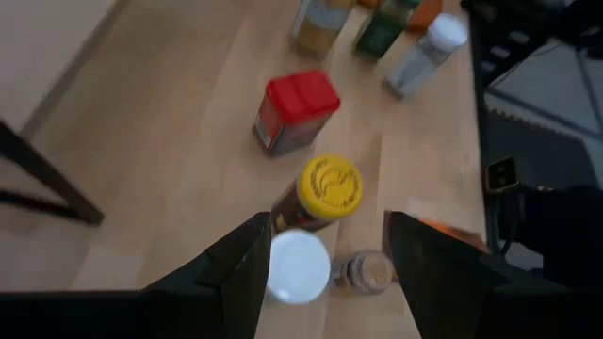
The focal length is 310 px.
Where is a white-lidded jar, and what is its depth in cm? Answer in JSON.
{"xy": [445, 38], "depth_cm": 34.2}
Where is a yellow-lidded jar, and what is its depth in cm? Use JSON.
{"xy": [321, 199], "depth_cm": 21.4}
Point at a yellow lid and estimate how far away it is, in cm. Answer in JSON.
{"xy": [330, 182], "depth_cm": 22.2}
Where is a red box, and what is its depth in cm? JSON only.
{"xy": [300, 103], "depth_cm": 27.2}
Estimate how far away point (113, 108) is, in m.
0.302
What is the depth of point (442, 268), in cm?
7.2
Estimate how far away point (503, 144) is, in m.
0.473
